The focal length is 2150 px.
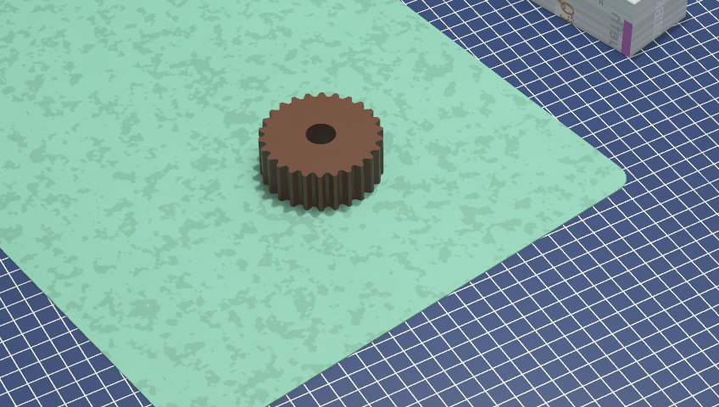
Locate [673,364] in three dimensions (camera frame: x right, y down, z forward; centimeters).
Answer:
(14.1, 7.2, 96.7)

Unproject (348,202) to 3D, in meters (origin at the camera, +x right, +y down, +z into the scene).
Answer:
(-0.006, -0.001, 1.040)

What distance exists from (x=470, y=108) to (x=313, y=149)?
0.322ft

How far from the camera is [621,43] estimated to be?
1.116m

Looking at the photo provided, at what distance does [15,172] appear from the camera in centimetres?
106.2

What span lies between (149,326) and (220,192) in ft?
0.306

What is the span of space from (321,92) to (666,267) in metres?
0.193

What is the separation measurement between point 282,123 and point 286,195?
0.119 ft

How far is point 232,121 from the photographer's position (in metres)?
1.087

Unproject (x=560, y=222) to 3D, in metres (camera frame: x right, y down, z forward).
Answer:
(0.096, 0.009, 1.032)

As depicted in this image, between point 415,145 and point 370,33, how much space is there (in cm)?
9.0

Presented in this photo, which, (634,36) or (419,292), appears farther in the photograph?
(634,36)

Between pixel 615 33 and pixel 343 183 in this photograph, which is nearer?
pixel 343 183

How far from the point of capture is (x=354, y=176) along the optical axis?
1.035 m

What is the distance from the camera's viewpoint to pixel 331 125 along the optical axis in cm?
105.0

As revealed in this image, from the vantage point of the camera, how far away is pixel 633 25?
110.4 centimetres

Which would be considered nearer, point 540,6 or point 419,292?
point 419,292

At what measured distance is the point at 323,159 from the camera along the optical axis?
103.2 centimetres

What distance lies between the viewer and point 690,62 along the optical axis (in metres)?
1.116

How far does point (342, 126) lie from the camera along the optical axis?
41.29 inches

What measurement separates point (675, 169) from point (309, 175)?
7.17 inches
